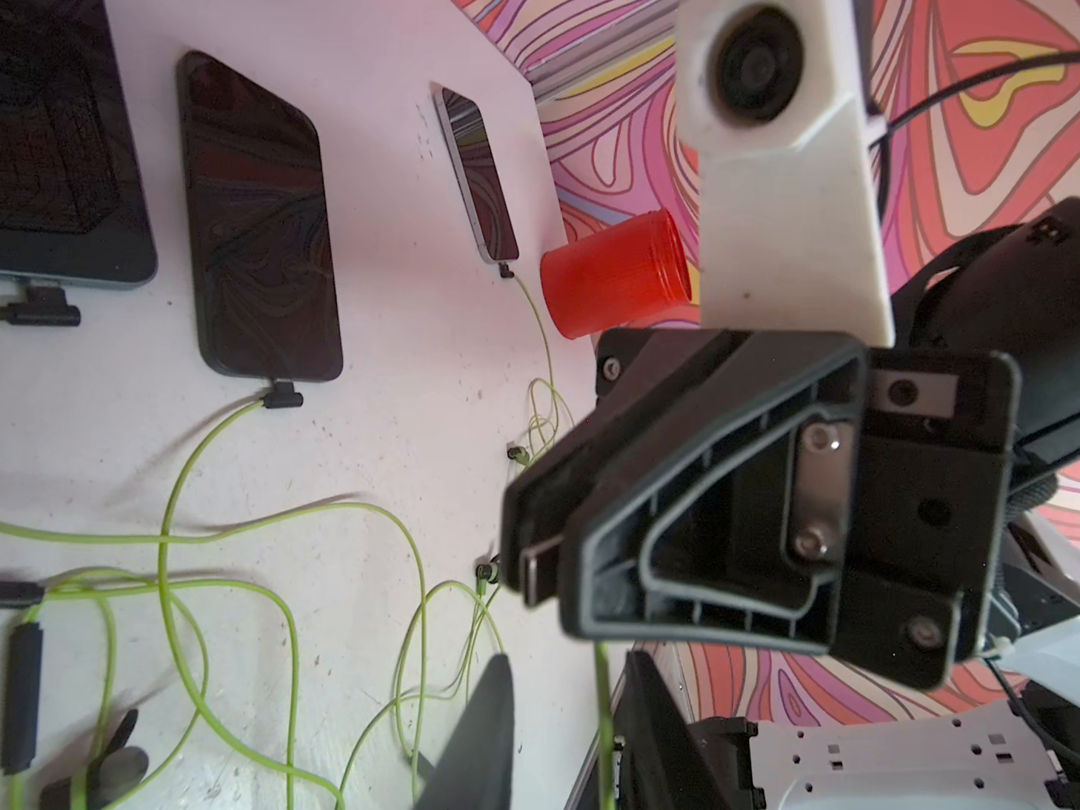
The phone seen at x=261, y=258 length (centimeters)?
15.1 centimeters.
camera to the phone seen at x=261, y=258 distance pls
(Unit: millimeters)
247 millimeters.
